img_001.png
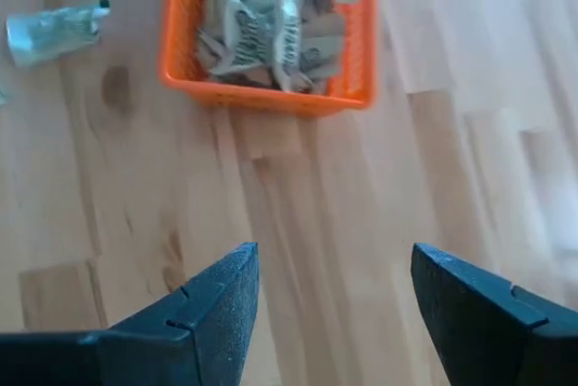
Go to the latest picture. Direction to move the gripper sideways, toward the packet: left.
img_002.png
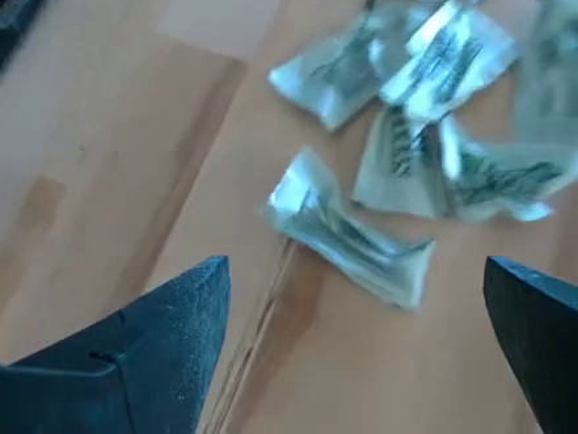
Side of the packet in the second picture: right.
